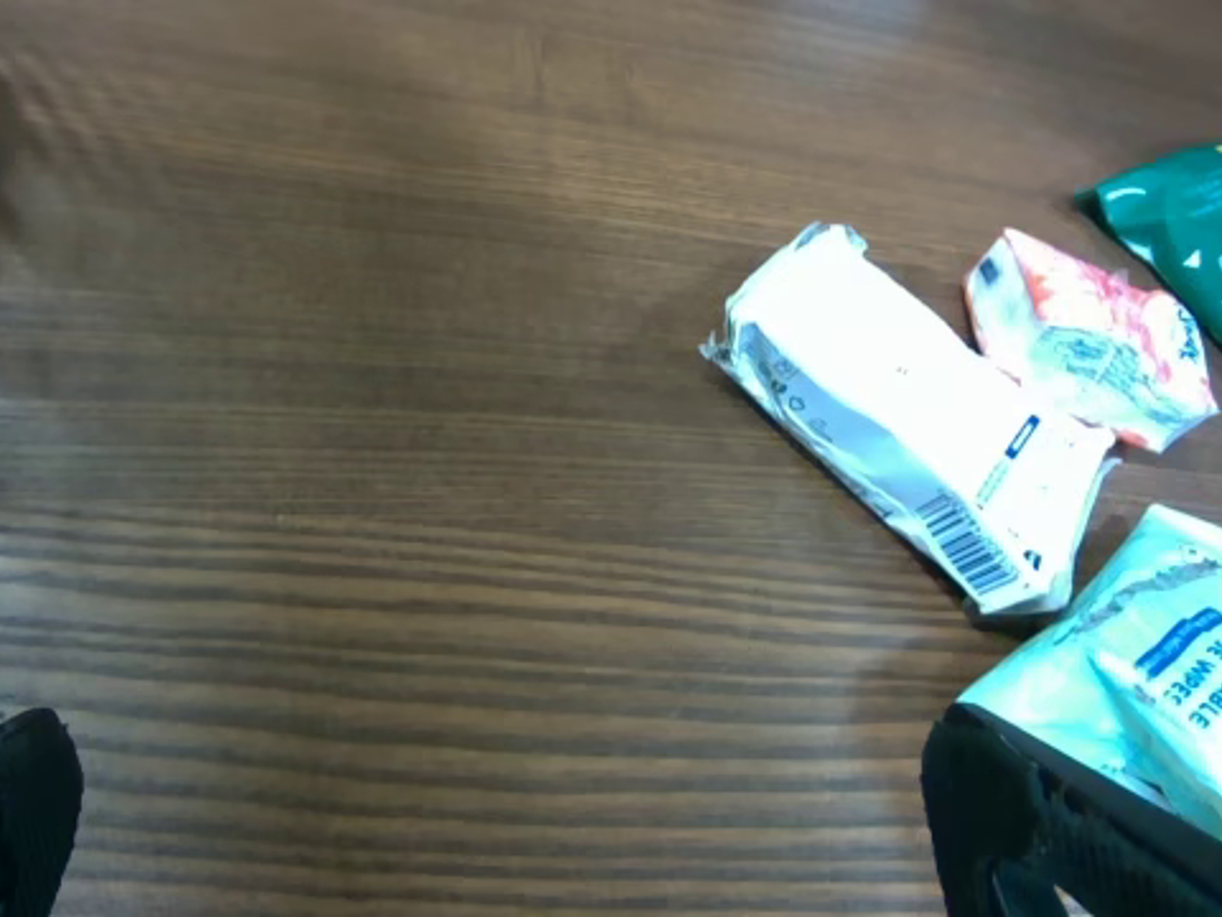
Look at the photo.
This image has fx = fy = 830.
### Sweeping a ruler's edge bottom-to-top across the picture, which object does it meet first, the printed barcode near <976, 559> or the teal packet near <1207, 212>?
the printed barcode

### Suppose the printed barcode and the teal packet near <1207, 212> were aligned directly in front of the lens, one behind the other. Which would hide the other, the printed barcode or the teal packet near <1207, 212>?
the printed barcode

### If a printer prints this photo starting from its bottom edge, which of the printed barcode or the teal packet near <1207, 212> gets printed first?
the printed barcode

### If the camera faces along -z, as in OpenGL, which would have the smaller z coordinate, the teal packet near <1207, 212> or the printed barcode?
the teal packet

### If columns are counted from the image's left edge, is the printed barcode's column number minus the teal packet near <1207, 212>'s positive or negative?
negative

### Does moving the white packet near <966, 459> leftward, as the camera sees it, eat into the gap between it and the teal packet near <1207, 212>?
no

